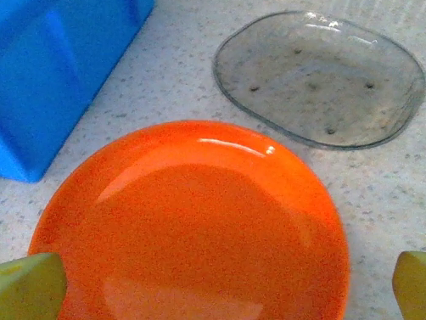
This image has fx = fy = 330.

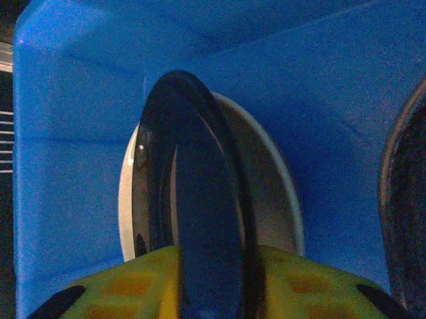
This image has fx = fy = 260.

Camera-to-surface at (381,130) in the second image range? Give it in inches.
4.3 inches or so.
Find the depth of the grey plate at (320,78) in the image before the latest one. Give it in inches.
Approximately 10.2 inches.
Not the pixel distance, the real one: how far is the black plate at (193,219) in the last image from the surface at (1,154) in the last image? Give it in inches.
About 20.4 inches, straight-line.
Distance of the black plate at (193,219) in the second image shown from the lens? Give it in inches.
5.5 inches, roughly.
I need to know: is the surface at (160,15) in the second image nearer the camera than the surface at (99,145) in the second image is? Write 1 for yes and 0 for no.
1
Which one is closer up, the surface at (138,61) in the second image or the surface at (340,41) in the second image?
The surface at (340,41) in the second image is nearer the lens.
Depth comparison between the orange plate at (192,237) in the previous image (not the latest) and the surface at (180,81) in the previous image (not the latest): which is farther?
The surface at (180,81) in the previous image (not the latest) is deeper.
